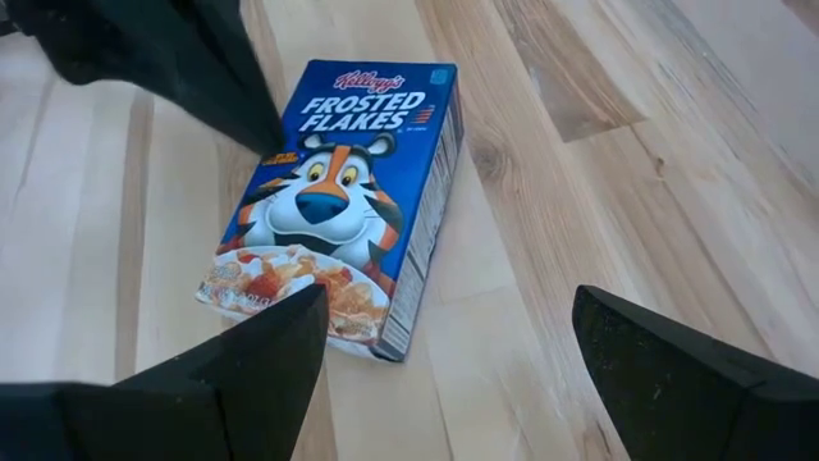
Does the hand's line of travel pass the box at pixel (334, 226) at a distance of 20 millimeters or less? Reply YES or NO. NO
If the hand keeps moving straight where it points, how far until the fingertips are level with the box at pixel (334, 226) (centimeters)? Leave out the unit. 4.2
